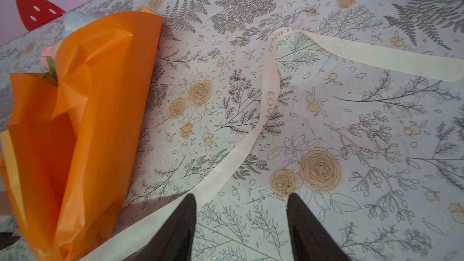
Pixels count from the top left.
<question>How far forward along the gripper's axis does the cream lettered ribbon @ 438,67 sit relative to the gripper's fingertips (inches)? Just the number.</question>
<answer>4.4</answer>
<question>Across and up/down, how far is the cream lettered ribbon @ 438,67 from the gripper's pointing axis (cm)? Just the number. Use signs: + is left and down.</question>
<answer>[-20.7, -4.0]</answer>
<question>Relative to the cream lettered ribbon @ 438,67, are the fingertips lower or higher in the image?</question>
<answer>lower</answer>
